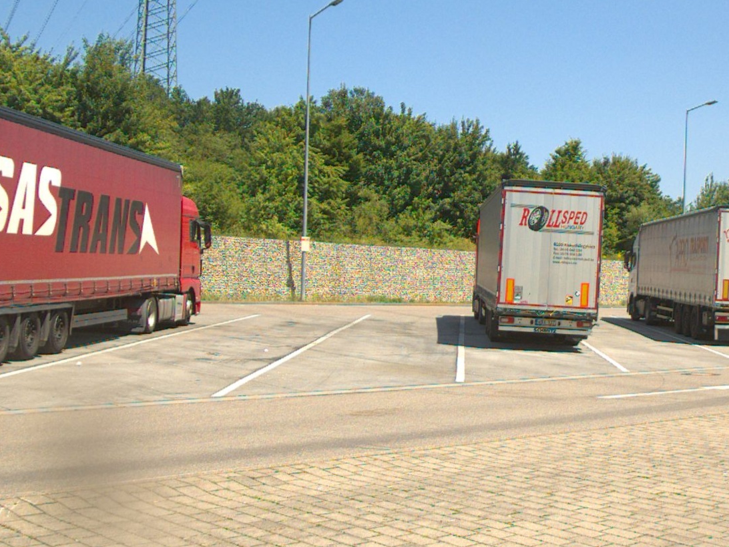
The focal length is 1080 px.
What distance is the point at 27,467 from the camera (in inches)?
362

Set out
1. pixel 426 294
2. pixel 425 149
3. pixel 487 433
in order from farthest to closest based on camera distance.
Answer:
pixel 425 149
pixel 426 294
pixel 487 433

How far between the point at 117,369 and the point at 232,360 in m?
3.00

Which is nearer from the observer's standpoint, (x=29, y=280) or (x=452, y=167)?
(x=29, y=280)

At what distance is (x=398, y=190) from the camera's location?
186ft

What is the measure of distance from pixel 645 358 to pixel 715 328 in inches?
284

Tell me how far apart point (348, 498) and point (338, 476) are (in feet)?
2.72

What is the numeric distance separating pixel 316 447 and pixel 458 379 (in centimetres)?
910

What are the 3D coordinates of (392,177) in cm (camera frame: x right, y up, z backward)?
(146, 480, -5713)

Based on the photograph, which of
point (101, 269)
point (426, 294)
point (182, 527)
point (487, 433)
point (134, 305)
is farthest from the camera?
point (426, 294)

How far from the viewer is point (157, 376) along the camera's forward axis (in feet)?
59.1

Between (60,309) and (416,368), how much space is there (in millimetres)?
6701

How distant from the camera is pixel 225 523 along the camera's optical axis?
644 centimetres

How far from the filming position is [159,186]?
87.8ft

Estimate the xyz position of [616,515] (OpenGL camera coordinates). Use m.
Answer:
(1.63, -1.50, -6.84)

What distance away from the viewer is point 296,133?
177ft

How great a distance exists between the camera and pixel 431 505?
7.03 m

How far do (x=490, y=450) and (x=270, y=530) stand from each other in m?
3.49

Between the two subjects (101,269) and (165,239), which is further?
(165,239)

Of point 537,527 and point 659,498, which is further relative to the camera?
point 659,498

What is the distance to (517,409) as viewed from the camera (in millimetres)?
13940

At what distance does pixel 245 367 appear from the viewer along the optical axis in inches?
789

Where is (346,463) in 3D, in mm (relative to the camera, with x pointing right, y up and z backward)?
(-141, -1427, -8512)
